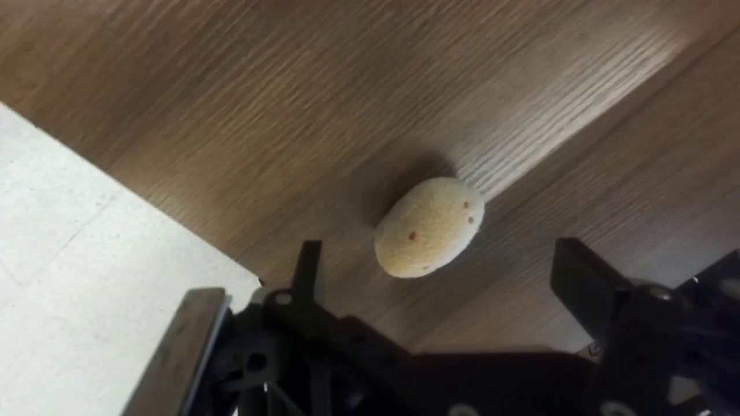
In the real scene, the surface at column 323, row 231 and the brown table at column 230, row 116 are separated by 7.9 cm, point to point.
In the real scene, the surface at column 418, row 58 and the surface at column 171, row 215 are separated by 14.3 cm, point to point.
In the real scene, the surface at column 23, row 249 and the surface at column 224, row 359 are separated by 114.6 cm, point to point.
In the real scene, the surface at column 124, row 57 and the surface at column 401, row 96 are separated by 11.8 cm, point to point.
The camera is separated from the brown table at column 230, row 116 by 19.3 cm.
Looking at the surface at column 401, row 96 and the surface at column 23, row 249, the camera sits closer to the surface at column 401, row 96.
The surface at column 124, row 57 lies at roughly 17.1 cm from the camera.
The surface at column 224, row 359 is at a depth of 9.6 cm.
